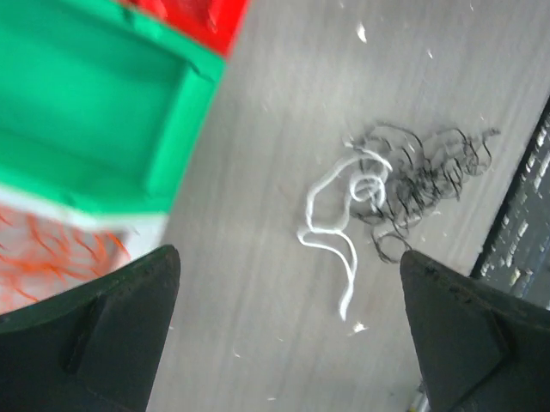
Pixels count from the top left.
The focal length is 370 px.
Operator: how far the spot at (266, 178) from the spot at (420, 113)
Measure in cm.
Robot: 14.7 centimetres
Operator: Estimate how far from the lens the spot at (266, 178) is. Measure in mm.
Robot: 321 millimetres
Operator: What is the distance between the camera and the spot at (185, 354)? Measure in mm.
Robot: 364 millimetres
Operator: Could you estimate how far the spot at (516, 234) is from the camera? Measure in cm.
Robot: 37.2 centimetres
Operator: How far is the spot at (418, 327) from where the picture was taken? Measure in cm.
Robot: 12.1 centimetres
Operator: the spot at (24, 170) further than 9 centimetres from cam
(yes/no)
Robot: yes
